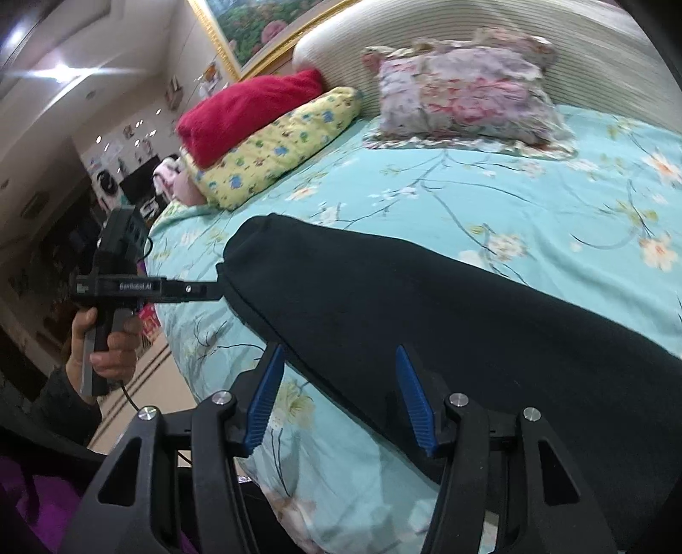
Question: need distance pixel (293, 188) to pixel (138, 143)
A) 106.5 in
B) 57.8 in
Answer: A

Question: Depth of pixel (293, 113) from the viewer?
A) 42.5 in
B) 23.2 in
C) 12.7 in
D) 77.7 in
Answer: B

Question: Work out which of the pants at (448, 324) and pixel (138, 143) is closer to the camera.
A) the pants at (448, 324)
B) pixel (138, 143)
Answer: A

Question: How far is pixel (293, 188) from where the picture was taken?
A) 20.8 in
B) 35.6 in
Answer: A

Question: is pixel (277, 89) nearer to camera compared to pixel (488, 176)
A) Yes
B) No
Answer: B

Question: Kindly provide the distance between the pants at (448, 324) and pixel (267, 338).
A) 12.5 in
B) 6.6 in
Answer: B

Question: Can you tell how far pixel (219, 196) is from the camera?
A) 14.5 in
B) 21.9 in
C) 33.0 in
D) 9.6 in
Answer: B

